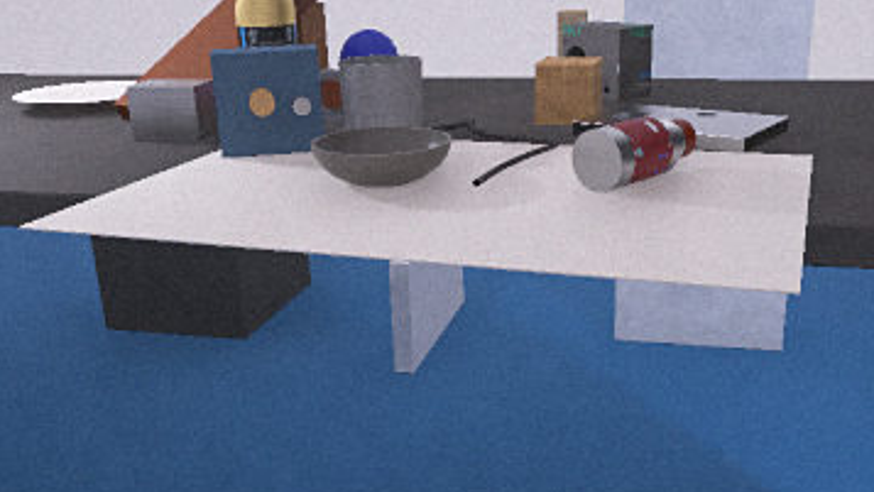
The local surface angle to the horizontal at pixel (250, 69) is 90°.
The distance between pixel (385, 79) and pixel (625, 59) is 31 centimetres.
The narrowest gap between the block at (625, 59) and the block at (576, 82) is 7 centimetres.
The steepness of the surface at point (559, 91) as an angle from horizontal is 90°.
